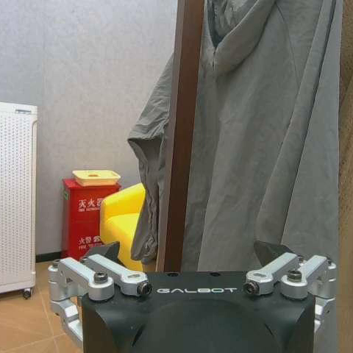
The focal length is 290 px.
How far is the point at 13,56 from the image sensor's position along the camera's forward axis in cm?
172.6

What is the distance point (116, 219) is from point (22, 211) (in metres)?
0.48

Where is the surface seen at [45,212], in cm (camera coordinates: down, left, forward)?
(24.9, 89.9, 196.5)

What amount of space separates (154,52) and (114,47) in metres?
0.32

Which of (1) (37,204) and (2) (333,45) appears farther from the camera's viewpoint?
(1) (37,204)

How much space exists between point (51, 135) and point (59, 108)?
0.19 m

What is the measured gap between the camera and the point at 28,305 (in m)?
1.47

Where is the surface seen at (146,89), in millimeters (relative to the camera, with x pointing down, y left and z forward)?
(-666, 227, 2221)

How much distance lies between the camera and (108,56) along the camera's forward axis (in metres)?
2.03

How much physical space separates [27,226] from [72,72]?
1.05m

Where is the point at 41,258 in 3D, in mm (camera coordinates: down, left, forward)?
(560, 921, 1952)

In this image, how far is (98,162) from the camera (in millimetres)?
2125

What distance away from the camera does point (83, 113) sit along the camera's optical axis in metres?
2.01

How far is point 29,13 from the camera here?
172.8 cm

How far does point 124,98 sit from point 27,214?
3.566 feet

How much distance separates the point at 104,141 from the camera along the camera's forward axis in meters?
2.12

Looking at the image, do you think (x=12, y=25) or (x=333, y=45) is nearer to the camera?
(x=333, y=45)

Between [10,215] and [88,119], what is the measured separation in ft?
2.86

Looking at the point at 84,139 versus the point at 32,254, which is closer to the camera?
the point at 32,254

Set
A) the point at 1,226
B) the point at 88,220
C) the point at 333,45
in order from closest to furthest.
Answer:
the point at 333,45 < the point at 1,226 < the point at 88,220

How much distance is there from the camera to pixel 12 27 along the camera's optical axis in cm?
169.7

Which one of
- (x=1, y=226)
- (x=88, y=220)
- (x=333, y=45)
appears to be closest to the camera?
(x=333, y=45)

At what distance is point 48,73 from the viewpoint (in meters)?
1.84
